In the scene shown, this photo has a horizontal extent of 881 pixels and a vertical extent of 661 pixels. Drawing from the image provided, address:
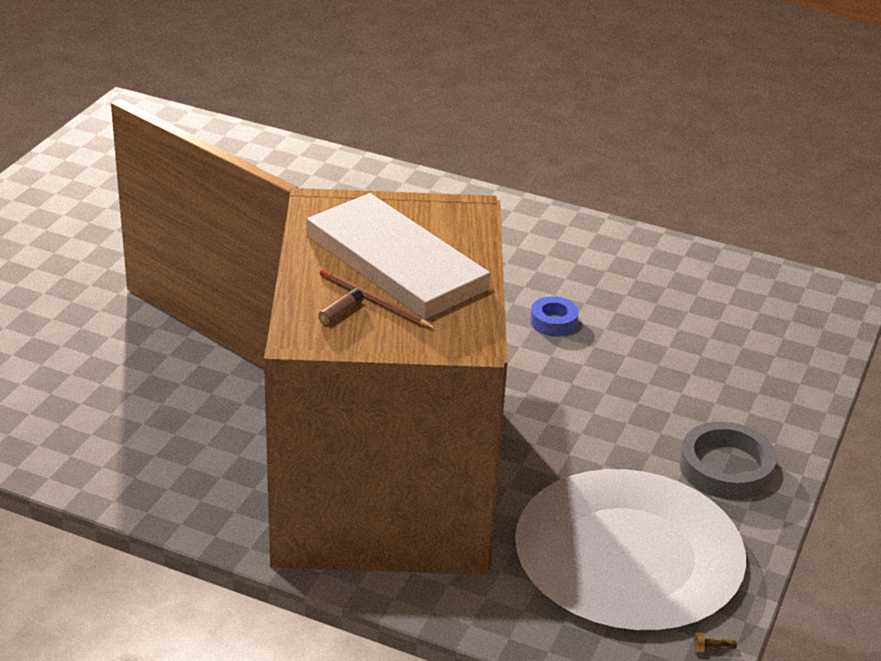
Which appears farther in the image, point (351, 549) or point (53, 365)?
point (53, 365)

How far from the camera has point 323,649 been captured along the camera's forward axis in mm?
2650

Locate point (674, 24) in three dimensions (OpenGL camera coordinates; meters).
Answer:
(0.671, 0.879, -4.638)

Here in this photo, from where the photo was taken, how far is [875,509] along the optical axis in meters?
2.984

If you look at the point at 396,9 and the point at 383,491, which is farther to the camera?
the point at 396,9

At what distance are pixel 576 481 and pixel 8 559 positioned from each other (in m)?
1.423

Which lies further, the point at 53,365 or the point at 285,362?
the point at 53,365

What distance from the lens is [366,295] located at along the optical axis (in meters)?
1.528

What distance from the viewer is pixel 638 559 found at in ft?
5.338

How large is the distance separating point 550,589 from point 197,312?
0.575 meters

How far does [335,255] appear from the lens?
1587 millimetres

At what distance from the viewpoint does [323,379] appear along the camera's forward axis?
146.3cm

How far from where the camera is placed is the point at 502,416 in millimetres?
1496

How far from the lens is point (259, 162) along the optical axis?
2.240 metres

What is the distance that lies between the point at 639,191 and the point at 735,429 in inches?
84.97

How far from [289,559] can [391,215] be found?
1.169 ft

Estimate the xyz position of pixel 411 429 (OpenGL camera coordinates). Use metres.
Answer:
(-0.027, -0.091, -1.496)
